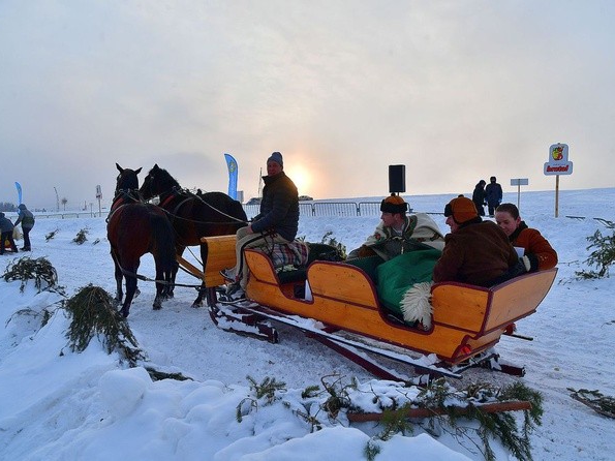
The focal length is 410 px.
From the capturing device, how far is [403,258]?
12.7ft

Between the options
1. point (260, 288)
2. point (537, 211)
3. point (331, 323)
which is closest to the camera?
point (331, 323)

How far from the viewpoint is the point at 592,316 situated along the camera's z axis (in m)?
5.45

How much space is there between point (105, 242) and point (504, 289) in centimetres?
1803

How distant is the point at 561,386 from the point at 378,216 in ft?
43.1

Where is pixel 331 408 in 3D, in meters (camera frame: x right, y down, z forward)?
(0.13, 0.94, 2.18)

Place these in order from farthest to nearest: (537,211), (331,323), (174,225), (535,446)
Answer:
1. (537,211)
2. (174,225)
3. (331,323)
4. (535,446)

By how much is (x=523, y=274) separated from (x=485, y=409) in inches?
62.2

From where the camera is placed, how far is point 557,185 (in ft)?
44.2

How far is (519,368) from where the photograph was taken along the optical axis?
3.69 m

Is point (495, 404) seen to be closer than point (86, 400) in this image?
Yes

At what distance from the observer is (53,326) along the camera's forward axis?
4254mm

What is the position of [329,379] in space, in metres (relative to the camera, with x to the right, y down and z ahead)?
(0.20, 1.36, 3.75)

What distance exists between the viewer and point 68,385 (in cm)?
309

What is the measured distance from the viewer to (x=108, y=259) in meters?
12.7

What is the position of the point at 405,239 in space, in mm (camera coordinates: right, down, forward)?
(1015, 92, 4243)

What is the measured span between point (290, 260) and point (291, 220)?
51 cm

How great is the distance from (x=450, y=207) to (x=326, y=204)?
15570 millimetres

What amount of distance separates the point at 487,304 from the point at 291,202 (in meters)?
2.77

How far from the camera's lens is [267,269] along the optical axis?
4782 millimetres

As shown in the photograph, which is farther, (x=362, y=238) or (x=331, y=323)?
(x=362, y=238)

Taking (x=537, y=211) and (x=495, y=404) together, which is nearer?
(x=495, y=404)

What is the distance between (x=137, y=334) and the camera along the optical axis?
4620 mm
